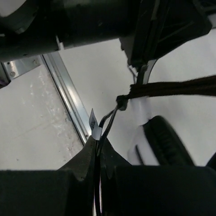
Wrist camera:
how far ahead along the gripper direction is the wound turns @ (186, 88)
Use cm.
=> Approximately 5.5 cm
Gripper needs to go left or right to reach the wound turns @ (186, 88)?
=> Right
